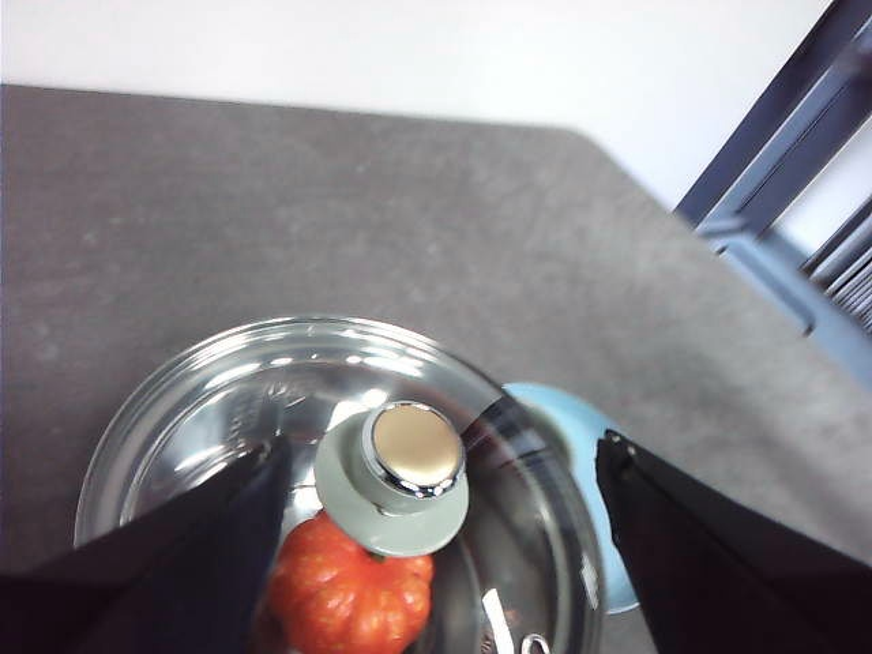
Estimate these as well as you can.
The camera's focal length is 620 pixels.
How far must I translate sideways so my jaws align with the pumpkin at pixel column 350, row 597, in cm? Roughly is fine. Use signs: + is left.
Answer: 4
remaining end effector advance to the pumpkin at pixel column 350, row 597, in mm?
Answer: 105
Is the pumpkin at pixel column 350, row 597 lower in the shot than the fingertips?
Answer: yes
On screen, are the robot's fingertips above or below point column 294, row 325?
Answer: below
